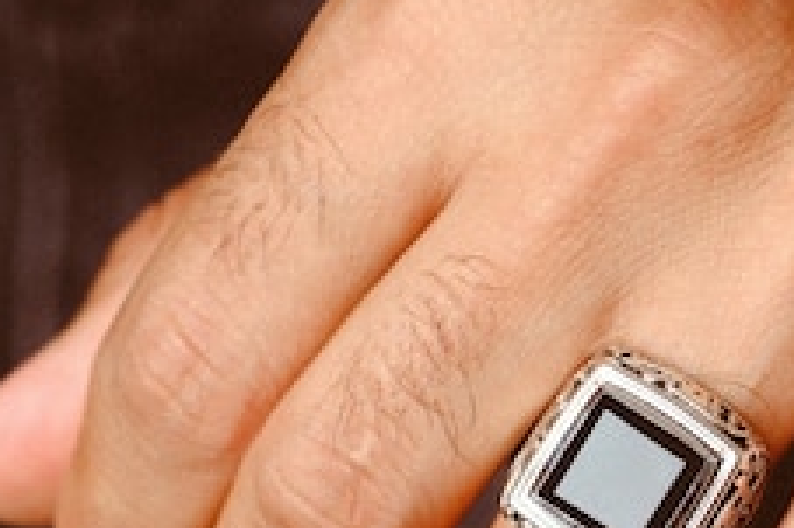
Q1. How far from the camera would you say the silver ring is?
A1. Estimated at 26.3cm.

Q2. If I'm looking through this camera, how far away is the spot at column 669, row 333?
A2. About 26.9cm.

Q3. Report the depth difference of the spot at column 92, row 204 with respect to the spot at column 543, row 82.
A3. The gap is 11.0cm.

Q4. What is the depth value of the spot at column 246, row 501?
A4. It's 27.8cm away.

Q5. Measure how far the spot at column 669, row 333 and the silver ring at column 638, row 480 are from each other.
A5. They're about 1.5cm apart.

